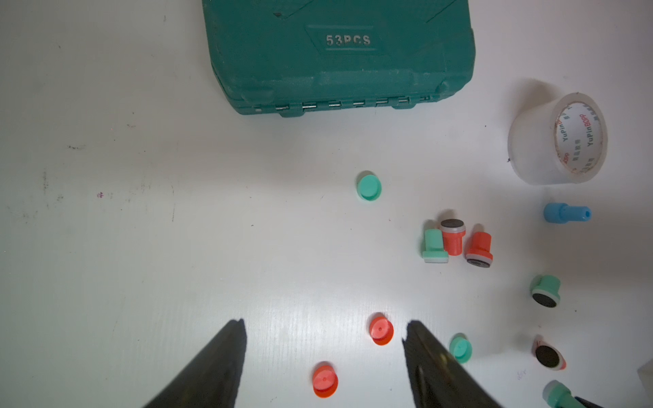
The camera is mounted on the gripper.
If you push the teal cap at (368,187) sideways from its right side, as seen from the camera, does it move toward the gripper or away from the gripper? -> Toward the gripper.
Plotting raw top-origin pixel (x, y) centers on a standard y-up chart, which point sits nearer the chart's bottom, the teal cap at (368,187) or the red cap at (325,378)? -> The teal cap.
